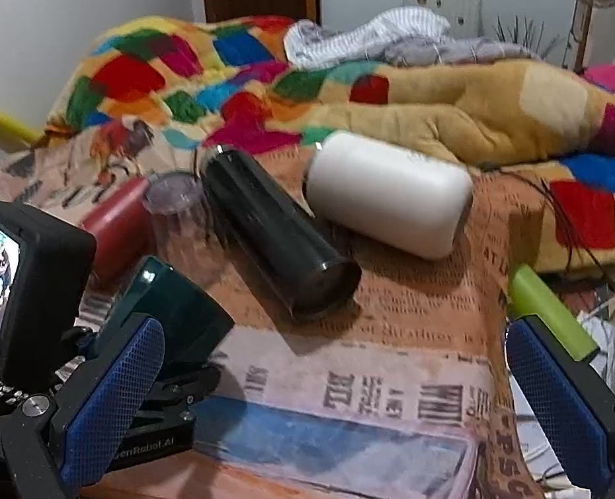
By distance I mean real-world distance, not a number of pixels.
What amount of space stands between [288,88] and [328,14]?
1.441m

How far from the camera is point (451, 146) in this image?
0.623 meters

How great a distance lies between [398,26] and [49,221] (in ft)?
3.170

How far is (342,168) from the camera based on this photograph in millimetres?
337

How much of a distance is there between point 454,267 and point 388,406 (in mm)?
142

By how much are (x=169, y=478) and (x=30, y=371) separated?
0.515 ft

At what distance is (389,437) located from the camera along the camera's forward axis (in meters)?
0.250

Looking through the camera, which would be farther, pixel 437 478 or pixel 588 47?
pixel 588 47

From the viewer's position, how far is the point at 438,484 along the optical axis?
0.222 m

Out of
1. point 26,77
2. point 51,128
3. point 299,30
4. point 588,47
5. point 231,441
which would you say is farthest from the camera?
point 588,47

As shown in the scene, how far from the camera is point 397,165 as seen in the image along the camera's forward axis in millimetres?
321

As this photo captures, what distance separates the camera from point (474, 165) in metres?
0.616

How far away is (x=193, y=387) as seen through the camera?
22.8 cm

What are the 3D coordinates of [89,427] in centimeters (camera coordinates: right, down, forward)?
(-4.9, 4.1, 7.6)

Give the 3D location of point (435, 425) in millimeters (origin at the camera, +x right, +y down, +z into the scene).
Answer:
(84, 122, 251)

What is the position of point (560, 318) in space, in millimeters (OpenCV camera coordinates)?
(303, 91, 423)

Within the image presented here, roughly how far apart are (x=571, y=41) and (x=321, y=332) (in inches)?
76.00

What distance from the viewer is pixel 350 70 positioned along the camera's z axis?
79.8 cm

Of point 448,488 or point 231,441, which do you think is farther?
point 231,441

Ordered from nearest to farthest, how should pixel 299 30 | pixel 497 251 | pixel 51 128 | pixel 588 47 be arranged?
pixel 497 251, pixel 51 128, pixel 299 30, pixel 588 47

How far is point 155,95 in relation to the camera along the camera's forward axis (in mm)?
782

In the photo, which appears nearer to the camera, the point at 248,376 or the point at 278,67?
the point at 248,376

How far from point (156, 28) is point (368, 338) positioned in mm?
999
